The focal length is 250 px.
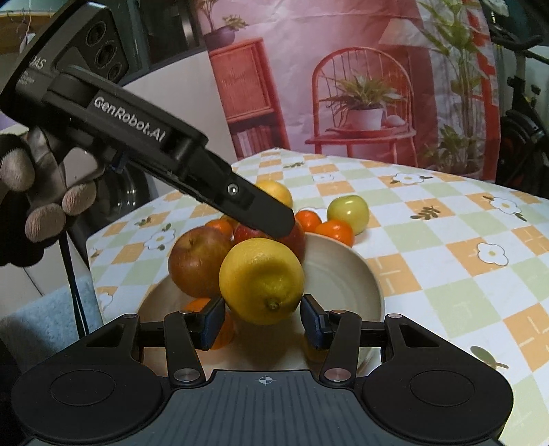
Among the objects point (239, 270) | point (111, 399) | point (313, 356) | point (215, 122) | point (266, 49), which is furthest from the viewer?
point (215, 122)

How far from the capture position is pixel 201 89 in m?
1.12

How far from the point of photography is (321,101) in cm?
83.7

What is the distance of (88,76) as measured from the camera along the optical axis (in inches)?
2.80

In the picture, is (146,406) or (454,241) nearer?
(146,406)

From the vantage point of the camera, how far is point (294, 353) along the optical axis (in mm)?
165

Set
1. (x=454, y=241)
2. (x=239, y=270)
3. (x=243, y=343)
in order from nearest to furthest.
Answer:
(x=239, y=270) < (x=243, y=343) < (x=454, y=241)

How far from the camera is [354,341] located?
74mm

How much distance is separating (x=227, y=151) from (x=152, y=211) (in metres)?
0.87

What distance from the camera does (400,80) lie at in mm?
738

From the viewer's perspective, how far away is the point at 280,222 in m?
0.13

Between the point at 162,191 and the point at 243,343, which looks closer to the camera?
the point at 243,343

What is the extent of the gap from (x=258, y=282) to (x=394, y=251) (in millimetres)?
173

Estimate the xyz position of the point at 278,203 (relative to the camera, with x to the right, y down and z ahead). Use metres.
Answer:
(0.008, -0.018, 0.129)

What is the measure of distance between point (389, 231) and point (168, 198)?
1.545 ft

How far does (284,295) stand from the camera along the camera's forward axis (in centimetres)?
13.3

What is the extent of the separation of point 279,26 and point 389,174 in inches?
28.78

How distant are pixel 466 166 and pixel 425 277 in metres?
1.09

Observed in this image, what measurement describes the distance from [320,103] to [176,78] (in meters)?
0.78

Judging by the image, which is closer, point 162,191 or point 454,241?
point 454,241

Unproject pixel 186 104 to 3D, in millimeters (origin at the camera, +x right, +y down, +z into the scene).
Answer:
(-394, -704, 1163)

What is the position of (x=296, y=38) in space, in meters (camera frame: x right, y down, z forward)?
(0.124, -0.728, 0.712)

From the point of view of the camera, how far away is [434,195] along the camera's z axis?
316 millimetres
